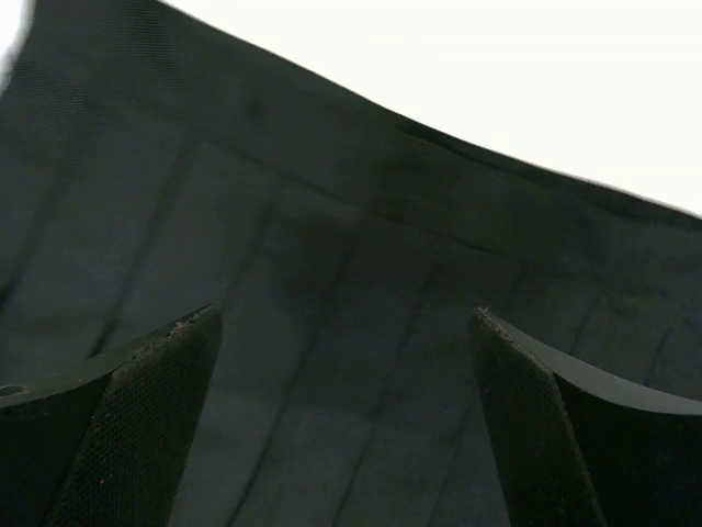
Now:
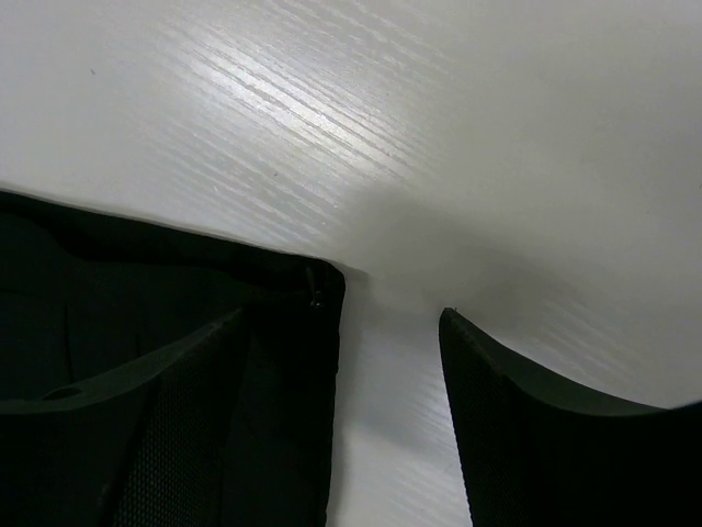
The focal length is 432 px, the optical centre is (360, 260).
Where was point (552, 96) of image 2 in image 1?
out of view
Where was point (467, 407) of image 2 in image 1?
on the gripper
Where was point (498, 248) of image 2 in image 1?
out of view
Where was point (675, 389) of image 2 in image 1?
out of view
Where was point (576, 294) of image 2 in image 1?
out of view
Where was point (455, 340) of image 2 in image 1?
on the gripper
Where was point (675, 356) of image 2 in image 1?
out of view
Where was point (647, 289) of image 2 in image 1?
out of view
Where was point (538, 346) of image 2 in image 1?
out of view
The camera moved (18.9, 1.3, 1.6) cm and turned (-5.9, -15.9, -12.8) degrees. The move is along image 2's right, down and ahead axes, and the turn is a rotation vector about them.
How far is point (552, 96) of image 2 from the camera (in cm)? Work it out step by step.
Same point in image 1: out of view, so can't triangulate
Depth: about 12.5 cm
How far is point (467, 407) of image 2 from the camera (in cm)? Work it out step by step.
Same point in image 1: it moves with the camera, so can't triangulate
Depth: about 10.6 cm
